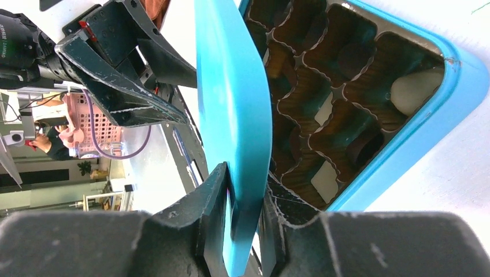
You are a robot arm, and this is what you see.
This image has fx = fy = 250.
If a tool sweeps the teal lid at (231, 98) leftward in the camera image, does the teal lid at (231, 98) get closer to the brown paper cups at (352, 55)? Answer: no
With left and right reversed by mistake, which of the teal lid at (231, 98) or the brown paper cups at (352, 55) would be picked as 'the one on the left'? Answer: the brown paper cups
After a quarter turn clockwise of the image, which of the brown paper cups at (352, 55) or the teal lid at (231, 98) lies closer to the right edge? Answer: the brown paper cups
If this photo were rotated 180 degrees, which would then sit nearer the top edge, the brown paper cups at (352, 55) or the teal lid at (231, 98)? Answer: the teal lid
